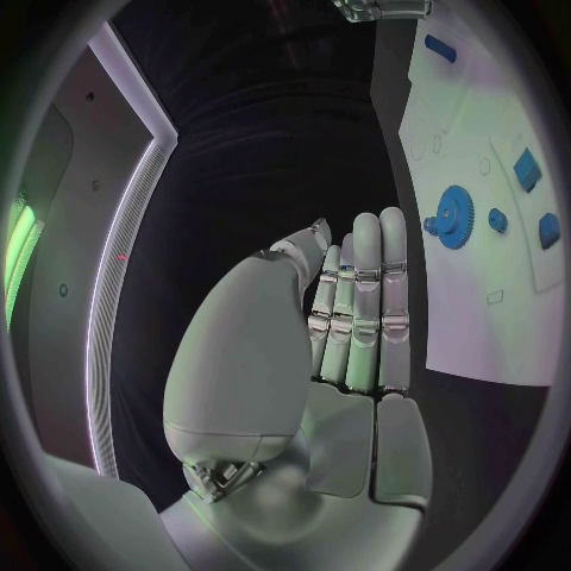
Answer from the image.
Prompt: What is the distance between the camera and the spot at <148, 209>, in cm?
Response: 99.6cm.

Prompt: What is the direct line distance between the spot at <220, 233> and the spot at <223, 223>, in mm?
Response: About 49mm.

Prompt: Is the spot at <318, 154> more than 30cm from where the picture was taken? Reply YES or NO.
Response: YES

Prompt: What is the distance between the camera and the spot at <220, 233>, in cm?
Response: About 75.8cm.

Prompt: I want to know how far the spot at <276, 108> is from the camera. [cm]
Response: Somewhere near 83.6cm.

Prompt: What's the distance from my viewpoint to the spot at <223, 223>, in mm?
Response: Around 767mm.

